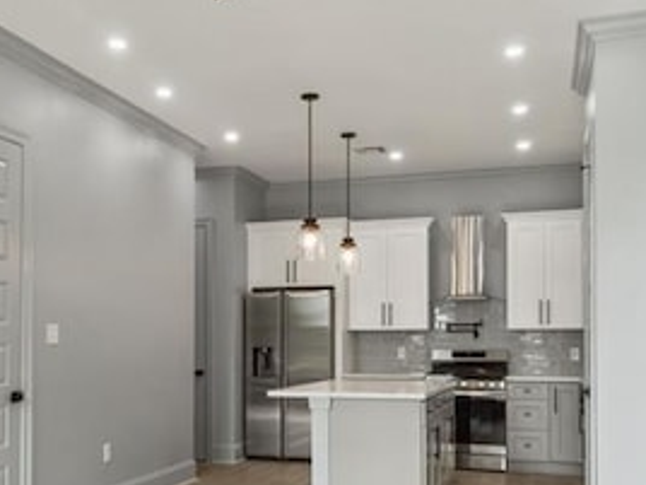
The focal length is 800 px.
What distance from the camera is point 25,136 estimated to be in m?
4.73

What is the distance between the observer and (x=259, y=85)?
5.52m

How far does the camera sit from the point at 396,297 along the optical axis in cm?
819

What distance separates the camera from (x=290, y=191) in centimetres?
910

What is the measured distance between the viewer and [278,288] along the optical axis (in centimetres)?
821

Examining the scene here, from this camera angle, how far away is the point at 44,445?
4.70 meters

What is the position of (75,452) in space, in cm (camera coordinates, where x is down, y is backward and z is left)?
(138, -503, 162)

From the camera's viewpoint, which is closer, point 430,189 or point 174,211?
point 174,211

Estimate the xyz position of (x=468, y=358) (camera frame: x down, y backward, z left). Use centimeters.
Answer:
(117, -809, -144)

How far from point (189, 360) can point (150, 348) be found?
2.44 feet

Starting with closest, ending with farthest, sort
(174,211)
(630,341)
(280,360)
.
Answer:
(630,341) < (174,211) < (280,360)

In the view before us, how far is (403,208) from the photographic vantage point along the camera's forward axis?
8.72 meters

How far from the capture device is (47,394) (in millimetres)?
4775

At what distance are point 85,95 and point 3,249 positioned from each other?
4.55 ft

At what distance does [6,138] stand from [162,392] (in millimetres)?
2577

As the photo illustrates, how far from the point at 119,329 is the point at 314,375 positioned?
2738 mm

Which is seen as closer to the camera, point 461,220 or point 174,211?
point 174,211

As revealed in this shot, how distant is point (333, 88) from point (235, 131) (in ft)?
4.56

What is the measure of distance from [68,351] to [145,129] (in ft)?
6.62

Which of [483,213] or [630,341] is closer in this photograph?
[630,341]

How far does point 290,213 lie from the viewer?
9.07m

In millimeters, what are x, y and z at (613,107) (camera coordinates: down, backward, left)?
(-712, -4562, -1550)

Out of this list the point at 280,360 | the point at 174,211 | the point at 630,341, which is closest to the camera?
the point at 630,341
